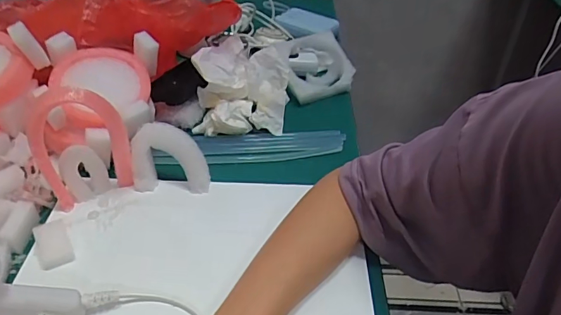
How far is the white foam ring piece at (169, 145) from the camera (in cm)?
44.7
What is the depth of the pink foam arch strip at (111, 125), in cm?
40.1
